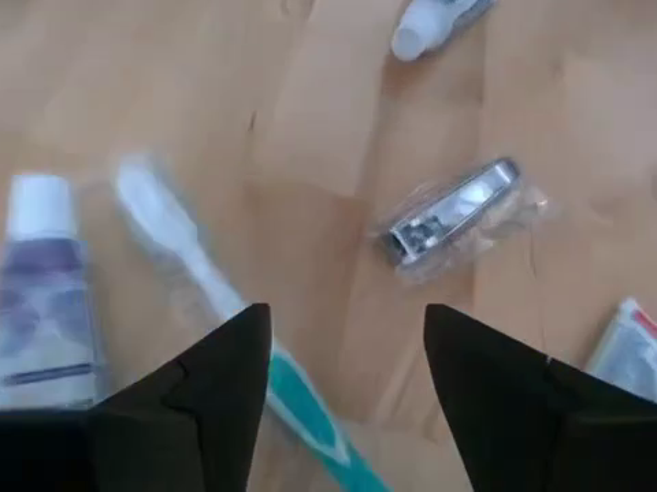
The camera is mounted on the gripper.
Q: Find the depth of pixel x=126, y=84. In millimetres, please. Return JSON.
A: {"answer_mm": 168}
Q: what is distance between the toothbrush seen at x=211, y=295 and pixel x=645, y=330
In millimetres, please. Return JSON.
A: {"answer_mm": 163}
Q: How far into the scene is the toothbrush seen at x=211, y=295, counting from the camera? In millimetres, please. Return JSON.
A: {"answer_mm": 126}
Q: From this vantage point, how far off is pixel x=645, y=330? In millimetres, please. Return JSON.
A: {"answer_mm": 173}
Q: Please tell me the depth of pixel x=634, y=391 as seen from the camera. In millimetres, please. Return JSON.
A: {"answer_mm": 154}
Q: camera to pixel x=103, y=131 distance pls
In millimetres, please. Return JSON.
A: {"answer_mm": 156}
